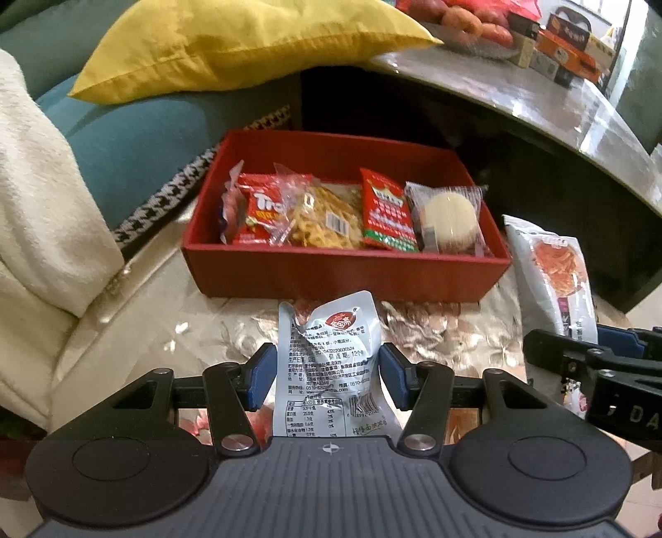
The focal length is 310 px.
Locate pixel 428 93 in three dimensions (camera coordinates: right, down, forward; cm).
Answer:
(11.6, -21.7, 30.3)

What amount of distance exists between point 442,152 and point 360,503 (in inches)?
15.61

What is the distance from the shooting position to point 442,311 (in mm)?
296

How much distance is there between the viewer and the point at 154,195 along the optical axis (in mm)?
267

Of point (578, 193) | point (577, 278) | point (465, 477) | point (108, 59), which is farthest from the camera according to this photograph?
point (578, 193)

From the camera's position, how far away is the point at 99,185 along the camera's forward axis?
0.21m

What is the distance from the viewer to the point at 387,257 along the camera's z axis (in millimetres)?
237

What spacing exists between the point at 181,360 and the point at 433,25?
639mm

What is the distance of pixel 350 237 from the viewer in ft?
0.92

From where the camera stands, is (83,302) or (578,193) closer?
(83,302)

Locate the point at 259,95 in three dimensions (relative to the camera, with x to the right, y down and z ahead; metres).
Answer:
(-0.091, -0.238, 0.345)

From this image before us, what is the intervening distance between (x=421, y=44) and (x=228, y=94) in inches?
9.11

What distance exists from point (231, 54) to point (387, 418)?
0.34m

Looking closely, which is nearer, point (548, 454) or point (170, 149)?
point (548, 454)

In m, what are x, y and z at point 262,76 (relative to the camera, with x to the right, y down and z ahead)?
(-0.073, -0.222, 0.282)

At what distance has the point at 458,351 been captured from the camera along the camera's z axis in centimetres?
27.0

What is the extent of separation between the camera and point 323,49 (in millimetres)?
254

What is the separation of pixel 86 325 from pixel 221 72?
30.8 cm

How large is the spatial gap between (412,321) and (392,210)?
118 millimetres

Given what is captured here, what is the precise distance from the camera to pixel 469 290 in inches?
11.21

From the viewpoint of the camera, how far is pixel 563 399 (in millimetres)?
112

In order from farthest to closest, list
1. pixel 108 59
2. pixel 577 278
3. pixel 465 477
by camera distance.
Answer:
pixel 108 59, pixel 577 278, pixel 465 477

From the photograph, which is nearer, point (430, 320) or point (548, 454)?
point (548, 454)
